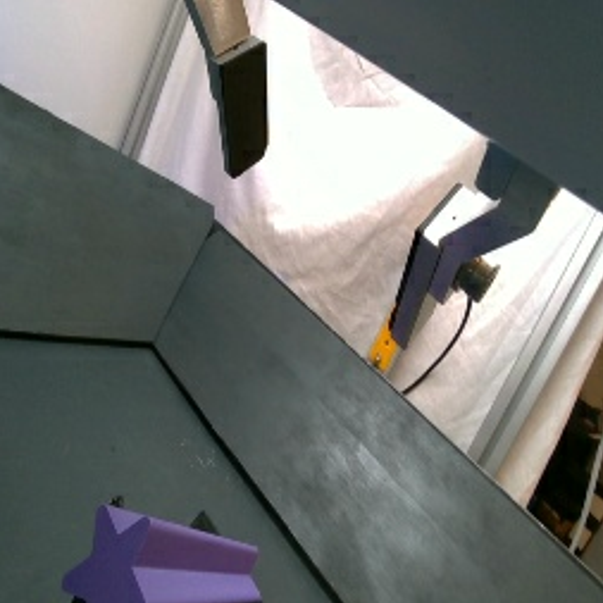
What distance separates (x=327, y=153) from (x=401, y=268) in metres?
0.211

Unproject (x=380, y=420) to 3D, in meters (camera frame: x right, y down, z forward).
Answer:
(0.101, 0.115, 0.479)

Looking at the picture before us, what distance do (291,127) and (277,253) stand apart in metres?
0.195

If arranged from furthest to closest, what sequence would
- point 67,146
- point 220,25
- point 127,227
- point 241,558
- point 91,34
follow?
point 91,34
point 127,227
point 67,146
point 241,558
point 220,25

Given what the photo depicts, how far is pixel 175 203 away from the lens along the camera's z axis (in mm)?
605

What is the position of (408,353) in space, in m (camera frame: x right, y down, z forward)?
(0.173, 0.064, 0.606)

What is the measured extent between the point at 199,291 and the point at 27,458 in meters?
0.320

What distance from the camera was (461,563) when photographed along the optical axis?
395mm

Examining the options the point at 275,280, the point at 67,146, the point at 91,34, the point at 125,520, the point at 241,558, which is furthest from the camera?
the point at 91,34

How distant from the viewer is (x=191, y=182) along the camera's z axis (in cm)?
83.9

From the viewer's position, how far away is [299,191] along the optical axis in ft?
2.268

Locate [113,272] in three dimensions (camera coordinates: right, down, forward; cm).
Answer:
(-25.1, -2.9, 49.0)

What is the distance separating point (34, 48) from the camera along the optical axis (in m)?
0.766

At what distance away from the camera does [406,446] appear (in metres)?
0.463

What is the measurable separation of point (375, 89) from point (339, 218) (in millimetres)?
185

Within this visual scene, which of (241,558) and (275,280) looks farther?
(275,280)

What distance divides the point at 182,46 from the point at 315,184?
0.507 m

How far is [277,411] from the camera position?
48.2 centimetres

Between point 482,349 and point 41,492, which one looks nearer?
point 41,492

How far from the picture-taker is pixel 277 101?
0.751m

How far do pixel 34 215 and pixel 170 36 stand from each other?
66.0cm

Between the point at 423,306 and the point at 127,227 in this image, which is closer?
the point at 423,306

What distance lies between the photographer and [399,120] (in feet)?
2.072
